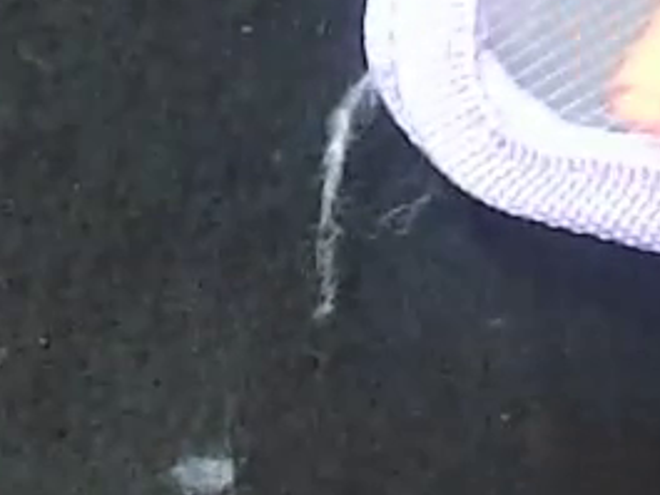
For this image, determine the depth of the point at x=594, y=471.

Maybe 12.9 cm.

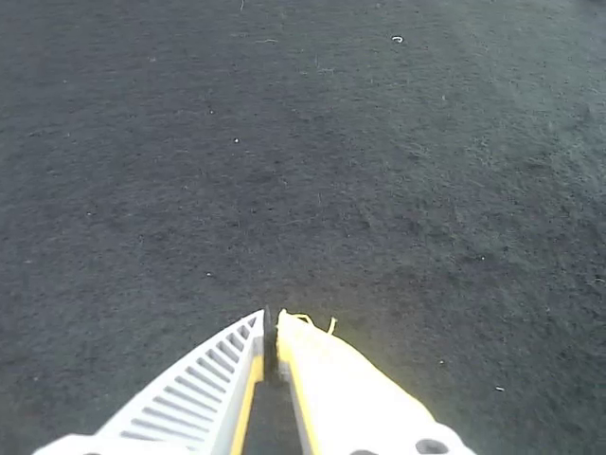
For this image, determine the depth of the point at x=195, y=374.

Maybe 9.6 cm.

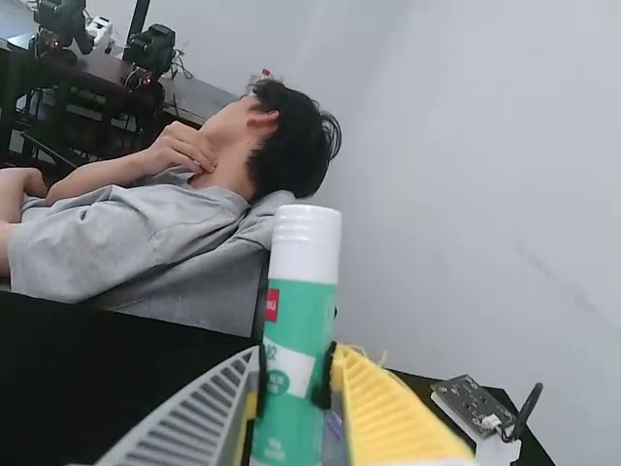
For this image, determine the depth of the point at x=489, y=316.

Maybe 86.9 cm.

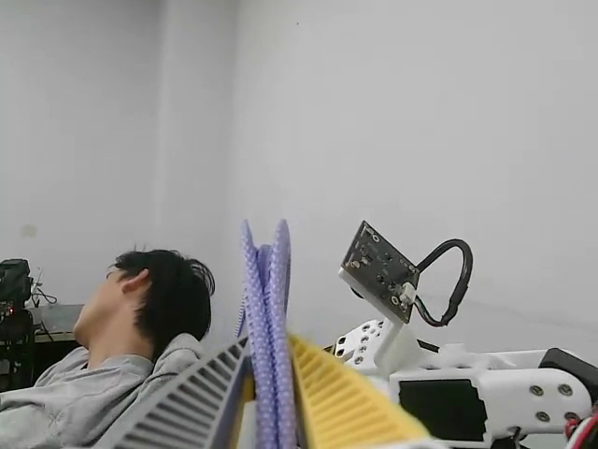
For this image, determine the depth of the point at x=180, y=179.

Maybe 136.5 cm.

